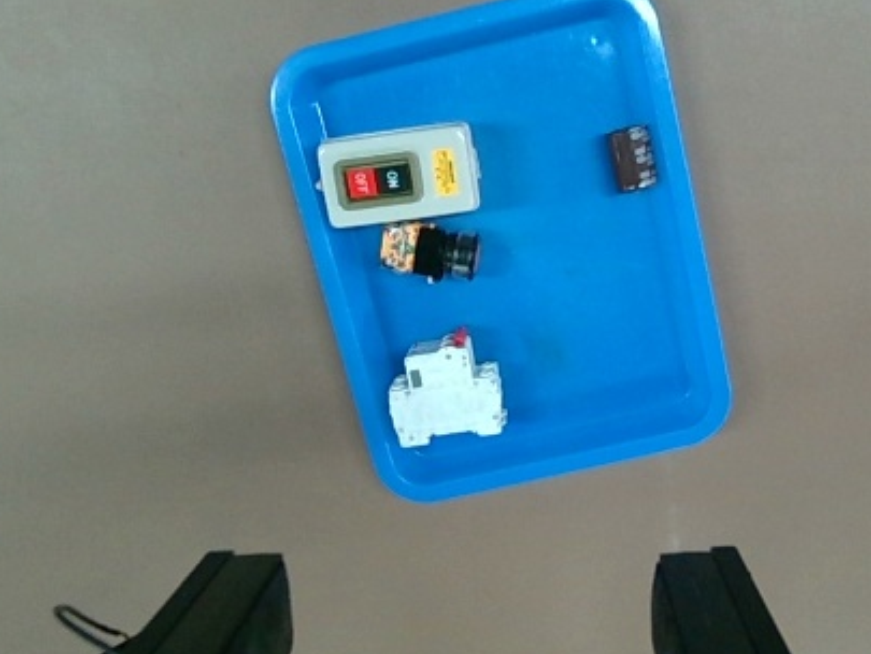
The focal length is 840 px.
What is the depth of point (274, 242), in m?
0.604
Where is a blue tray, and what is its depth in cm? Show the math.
Pixel: (588, 302)
Endpoints: (452, 14), (562, 472)
Apparent span = sqrt((562 - 452)^2 + (472 - 14)^2) = 471 px
Physical span: about 33.0 cm
Depth = focal length * physical span / apparent span = 840 * 33.0 / 471 = 58.9 cm
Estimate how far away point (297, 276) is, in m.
0.609
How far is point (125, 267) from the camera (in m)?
0.608
